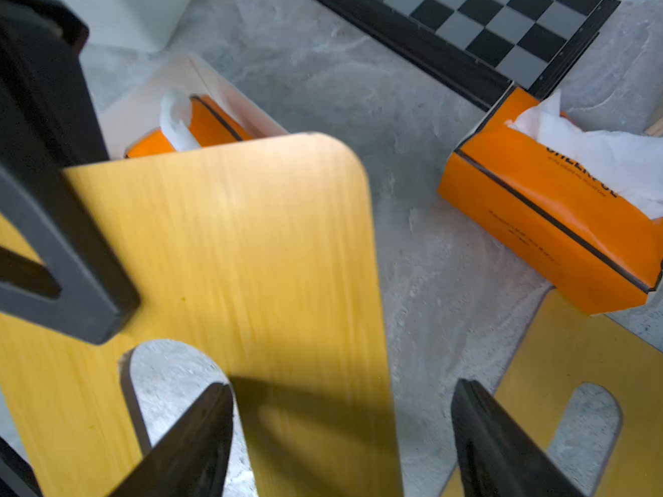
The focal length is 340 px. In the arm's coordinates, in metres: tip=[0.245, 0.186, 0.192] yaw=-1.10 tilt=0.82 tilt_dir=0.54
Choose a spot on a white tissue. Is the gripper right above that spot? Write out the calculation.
White tissue: at (652, 169)
Spot straight below the gripper: (339, 399)
Offset right in the image ≈ 0.190 m
Offset up in the image ≈ 0.110 m
Image right, in the arm's axes = (cos(yaw), sin(yaw)) = (cos(-1.10), sin(-1.10)) = (0.454, -0.891)
Image up, in the arm's axes = (-sin(yaw), cos(yaw)) = (0.891, 0.454)
Move = offset right * image right + offset up * image up = 0.190 * (0.454, -0.891) + 0.110 * (0.891, 0.454) = (0.184, -0.119) m
New position = tip + move = (0.245, 0.186) + (0.184, -0.119) = (0.429, 0.067) m
Distance to move = sqrt(0.184^2 + (-0.119)^2) = 0.219 m
Lined up (within 0.02 m)? 0.219 >= 0.02, so no
